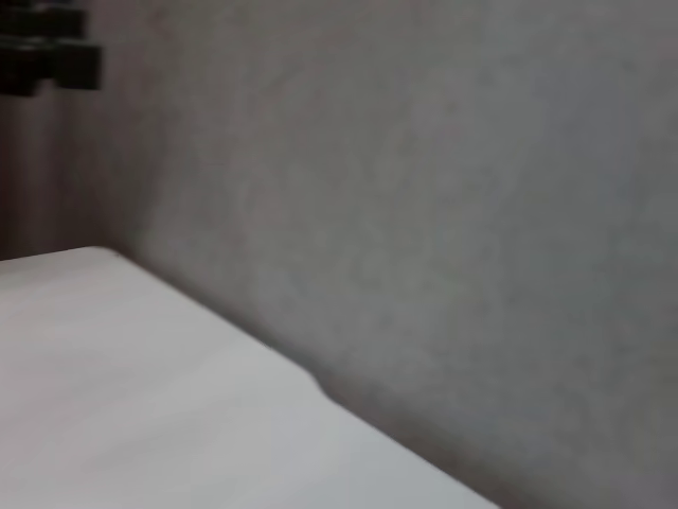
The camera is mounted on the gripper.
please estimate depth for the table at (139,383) 686 millimeters
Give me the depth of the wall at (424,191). 702 millimeters
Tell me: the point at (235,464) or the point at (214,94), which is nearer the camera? the point at (235,464)
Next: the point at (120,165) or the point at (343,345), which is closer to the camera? the point at (343,345)
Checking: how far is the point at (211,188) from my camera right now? 909 millimeters
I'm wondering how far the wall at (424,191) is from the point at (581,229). 171 millimeters
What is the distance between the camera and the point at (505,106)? 636 millimeters
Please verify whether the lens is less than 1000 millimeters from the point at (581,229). yes
